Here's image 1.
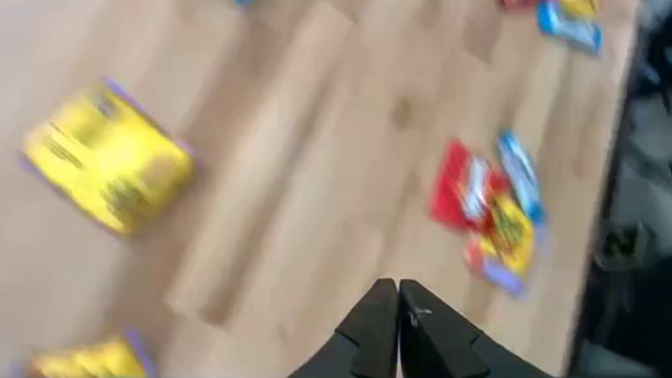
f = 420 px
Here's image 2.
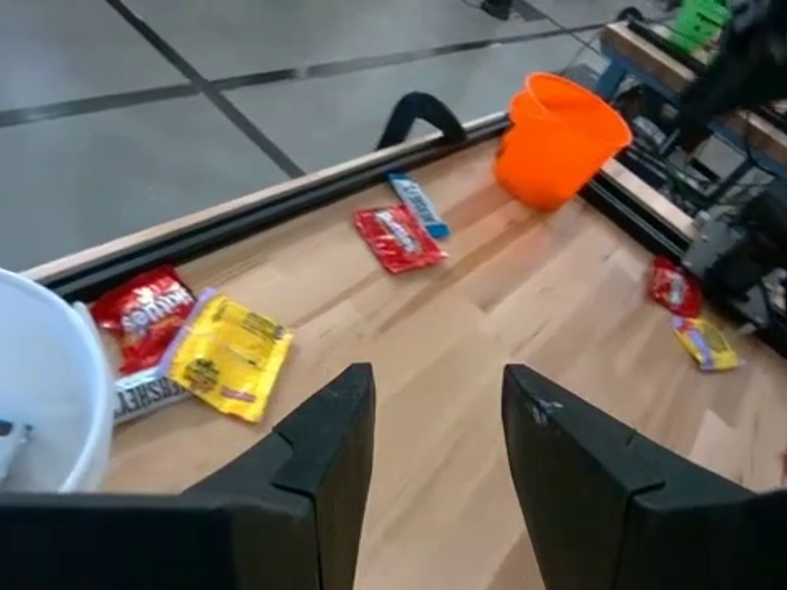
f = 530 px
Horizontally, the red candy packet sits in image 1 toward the right.
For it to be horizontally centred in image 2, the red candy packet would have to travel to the right.
